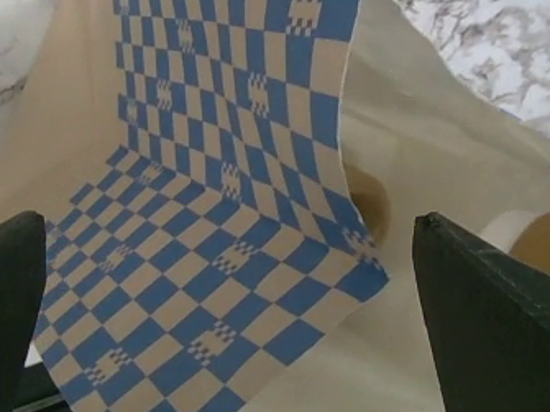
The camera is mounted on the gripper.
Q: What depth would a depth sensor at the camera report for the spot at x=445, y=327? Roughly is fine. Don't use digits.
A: thirteen centimetres
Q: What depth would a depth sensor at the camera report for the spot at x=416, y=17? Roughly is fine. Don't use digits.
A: forty-nine centimetres
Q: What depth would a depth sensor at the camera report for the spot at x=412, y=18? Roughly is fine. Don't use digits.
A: forty-nine centimetres
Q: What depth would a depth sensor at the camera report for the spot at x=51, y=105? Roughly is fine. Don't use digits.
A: thirty-five centimetres
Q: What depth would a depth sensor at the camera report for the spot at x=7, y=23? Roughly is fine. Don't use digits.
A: thirty-four centimetres
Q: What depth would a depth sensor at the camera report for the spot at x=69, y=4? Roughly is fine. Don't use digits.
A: thirty-five centimetres
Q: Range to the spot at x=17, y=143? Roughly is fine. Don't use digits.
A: thirty-six centimetres
